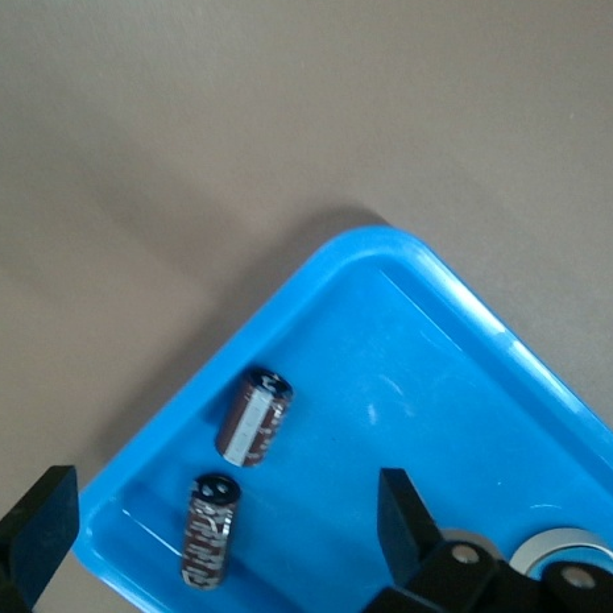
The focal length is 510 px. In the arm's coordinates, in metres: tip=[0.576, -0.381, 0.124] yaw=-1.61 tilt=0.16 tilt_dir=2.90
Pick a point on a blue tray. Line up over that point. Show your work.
Blue tray: pixel (411, 381)
Where the gripper would land: (246, 370)
Error right in the picture ≈ 0.091 m
Error up in the picture ≈ -0.013 m
Picture right, in the arm's axes = (cos(yaw), sin(yaw)) = (cos(-1.61), sin(-1.61)) = (-0.039, -0.999)
Picture up, in the arm's axes = (-sin(yaw), cos(yaw)) = (0.999, -0.039)
Move = error right × picture right + error up × picture up = 0.091 × (-0.039, -0.999) + (-0.013) × (0.999, -0.039) = (-0.017, -0.090) m
New position = tip + move = (0.576, -0.381) + (-0.017, -0.090) = (0.559, -0.471) m
Length of the move = √((-0.017)² + (-0.090)²) = 0.092 m
Lined up already (within 0.02 m)? 0.092 ≥ 0.02, so no
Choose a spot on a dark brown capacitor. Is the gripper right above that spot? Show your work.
Dark brown capacitor: pixel (262, 401)
Where the gripper would land: (246, 370)
Error right in the picture ≈ 0.008 m
Error up in the picture ≈ -0.012 m
Picture right, in the arm's axes = (cos(yaw), sin(yaw)) = (cos(-1.61), sin(-1.61)) = (-0.039, -0.999)
Picture up, in the arm's axes = (-sin(yaw), cos(yaw)) = (0.999, -0.039)
Move = error right × picture right + error up × picture up = 0.008 × (-0.039, -0.999) + (-0.012) × (0.999, -0.039) = (-0.012, -0.008) m
New position = tip + move = (0.576, -0.381) + (-0.012, -0.008) = (0.564, -0.389) m
Length of the move = √((-0.012)² + (-0.008)²) = 0.014 m
Lined up (within 0.02 m)? 0.014 < 0.02, so yes
